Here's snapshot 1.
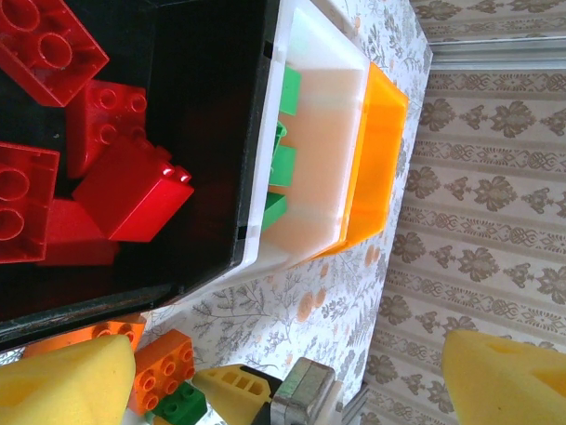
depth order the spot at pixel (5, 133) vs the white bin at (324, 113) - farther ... the white bin at (324, 113)
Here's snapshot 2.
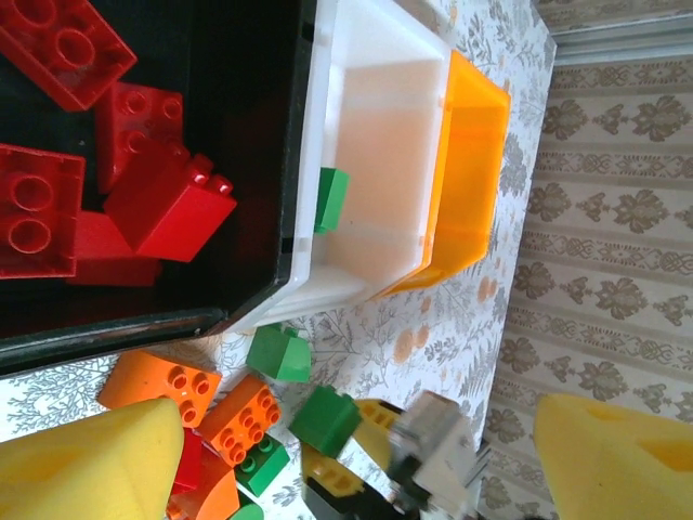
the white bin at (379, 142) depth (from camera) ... 0.290 m
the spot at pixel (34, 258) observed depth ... 0.161 m
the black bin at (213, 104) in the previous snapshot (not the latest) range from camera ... 0.182 m
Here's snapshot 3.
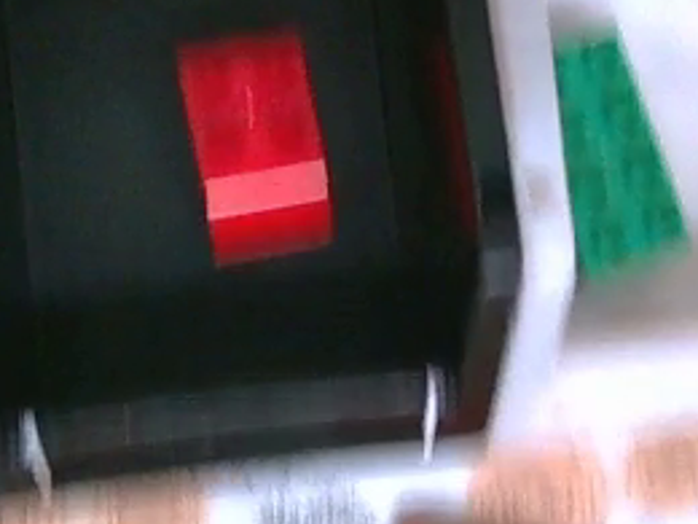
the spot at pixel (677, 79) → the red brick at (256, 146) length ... 0.129 m
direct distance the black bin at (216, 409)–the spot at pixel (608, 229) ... 0.114 m
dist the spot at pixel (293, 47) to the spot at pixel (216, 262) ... 0.059 m
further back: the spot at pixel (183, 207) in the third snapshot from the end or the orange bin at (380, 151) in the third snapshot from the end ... the orange bin at (380, 151) in the third snapshot from the end
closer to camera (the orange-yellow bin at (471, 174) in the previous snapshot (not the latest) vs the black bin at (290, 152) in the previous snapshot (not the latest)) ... the black bin
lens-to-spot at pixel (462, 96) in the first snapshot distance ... 0.724 m
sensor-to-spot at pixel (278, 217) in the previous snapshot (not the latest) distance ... 0.182 m
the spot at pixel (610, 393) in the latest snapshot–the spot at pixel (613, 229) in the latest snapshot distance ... 0.047 m
